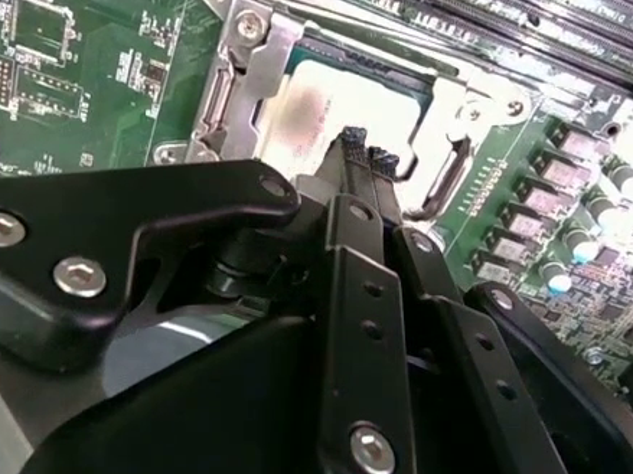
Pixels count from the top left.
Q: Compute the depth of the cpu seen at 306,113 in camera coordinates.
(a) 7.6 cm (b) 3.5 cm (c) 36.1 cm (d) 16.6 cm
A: (d)
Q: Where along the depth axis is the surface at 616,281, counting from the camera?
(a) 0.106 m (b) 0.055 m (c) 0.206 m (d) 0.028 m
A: (c)
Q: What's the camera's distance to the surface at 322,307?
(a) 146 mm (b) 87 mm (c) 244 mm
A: (b)
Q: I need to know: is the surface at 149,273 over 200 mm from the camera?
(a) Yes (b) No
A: (b)
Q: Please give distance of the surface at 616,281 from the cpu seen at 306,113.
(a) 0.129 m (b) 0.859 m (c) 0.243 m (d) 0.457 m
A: (a)
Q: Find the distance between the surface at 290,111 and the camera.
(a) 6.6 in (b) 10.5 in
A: (a)
